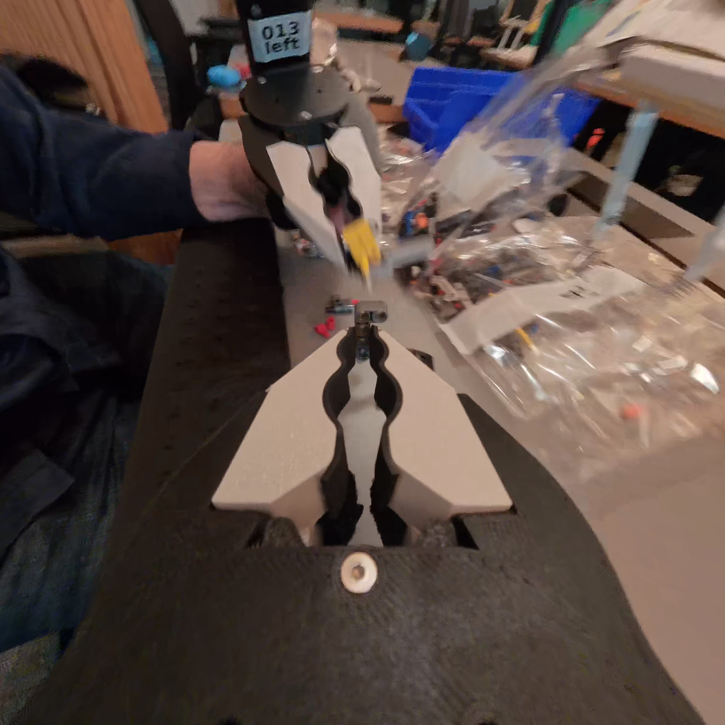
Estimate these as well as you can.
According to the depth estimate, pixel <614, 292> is 0.27m from the camera.
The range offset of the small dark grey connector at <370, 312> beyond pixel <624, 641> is 0.10m.
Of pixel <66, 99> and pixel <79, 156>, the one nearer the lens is pixel <79, 156>.
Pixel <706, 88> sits 0.24m from the camera.
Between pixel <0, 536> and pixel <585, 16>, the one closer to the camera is pixel <0, 536>.
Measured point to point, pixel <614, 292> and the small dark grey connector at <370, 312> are 0.25m apart.
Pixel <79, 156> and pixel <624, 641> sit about 0.44m from each other.
